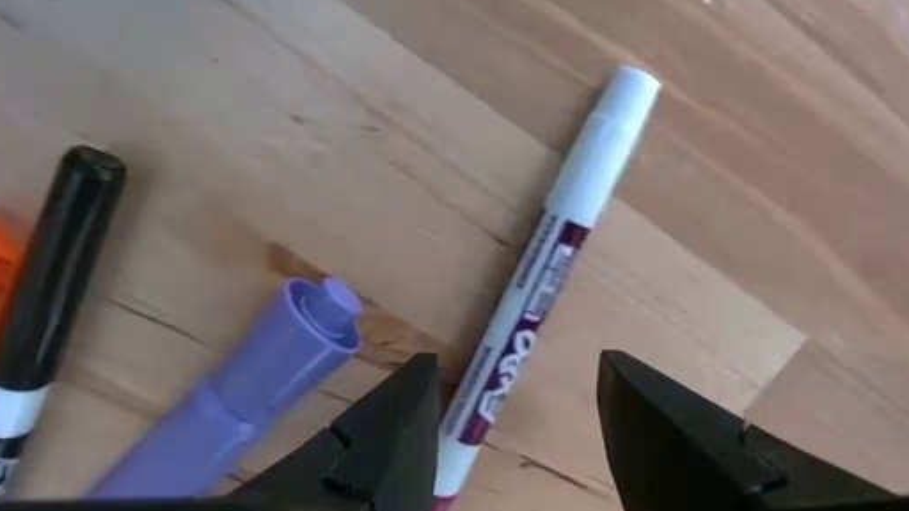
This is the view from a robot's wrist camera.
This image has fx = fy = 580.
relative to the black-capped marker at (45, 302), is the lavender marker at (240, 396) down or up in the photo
down
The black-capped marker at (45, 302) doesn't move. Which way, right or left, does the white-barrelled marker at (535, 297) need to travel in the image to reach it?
left
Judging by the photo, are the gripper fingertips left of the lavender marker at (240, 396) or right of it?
right
